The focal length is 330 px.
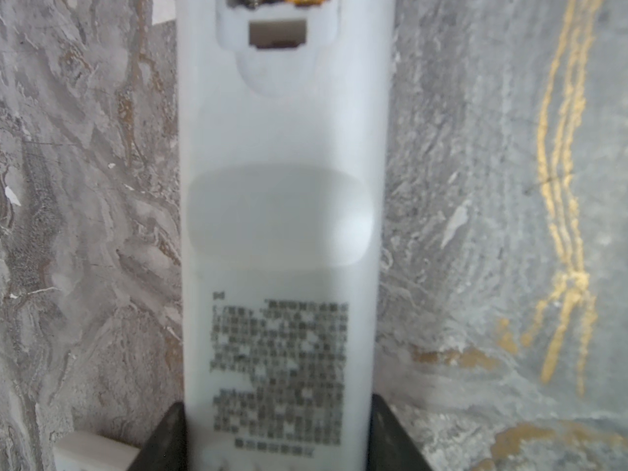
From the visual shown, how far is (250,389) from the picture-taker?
0.079 meters

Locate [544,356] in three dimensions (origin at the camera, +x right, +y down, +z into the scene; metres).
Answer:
(0.062, 0.031, 0.100)

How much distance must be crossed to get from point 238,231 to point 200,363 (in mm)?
33

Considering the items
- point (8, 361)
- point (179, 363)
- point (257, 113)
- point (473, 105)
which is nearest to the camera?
point (257, 113)

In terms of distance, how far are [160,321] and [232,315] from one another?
3.41 inches

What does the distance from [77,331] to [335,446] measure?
157mm

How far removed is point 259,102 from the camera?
0.068m

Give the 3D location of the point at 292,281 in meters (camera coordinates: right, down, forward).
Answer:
(-0.005, 0.010, 0.074)

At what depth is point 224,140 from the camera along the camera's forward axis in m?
0.069

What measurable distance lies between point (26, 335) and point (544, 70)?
268 mm

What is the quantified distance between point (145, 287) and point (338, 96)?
11.9cm

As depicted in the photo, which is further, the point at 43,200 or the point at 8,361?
the point at 8,361

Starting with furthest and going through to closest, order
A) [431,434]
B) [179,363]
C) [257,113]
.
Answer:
[179,363], [431,434], [257,113]

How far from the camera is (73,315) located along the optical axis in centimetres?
16.3

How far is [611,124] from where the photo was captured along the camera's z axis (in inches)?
3.24

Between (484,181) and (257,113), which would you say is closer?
(257,113)

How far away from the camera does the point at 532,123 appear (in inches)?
3.39

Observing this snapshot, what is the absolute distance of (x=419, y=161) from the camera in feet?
0.313

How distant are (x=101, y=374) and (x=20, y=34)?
0.518ft

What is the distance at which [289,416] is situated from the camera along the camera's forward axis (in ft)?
0.264

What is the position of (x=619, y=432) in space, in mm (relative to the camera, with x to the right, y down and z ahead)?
(80, 48, 99)

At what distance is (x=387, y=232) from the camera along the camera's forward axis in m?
0.103

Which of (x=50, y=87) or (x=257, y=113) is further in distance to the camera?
(x=50, y=87)
